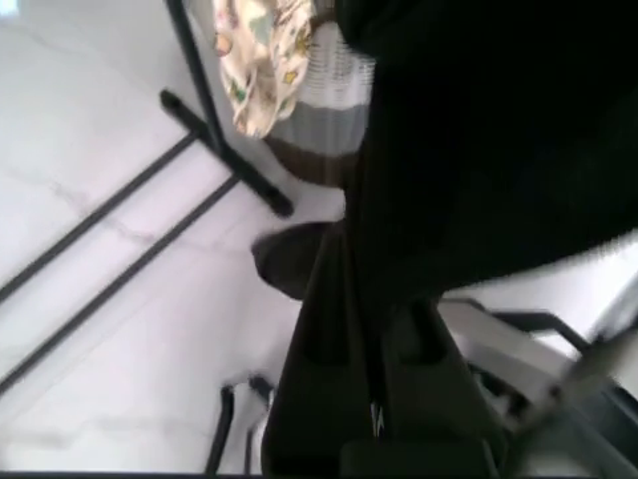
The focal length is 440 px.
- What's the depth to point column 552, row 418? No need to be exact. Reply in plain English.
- The z-distance from the camera to point column 552, row 418 is 34 cm.
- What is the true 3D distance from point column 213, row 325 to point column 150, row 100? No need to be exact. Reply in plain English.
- Point column 213, row 325 and point column 150, row 100 sit about 54 cm from each other.
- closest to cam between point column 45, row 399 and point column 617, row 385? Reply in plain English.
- Of point column 45, row 399 and point column 617, row 385, nearest the camera position is point column 617, row 385.
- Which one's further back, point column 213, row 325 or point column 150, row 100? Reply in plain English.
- Comparing point column 213, row 325 with point column 150, row 100, the object at greater depth is point column 150, row 100.
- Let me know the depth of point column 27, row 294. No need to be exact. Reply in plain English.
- The distance from the camera to point column 27, row 294 comes out to 82 cm.
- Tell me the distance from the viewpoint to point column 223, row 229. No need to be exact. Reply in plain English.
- Point column 223, row 229 has a depth from the camera of 89 cm.
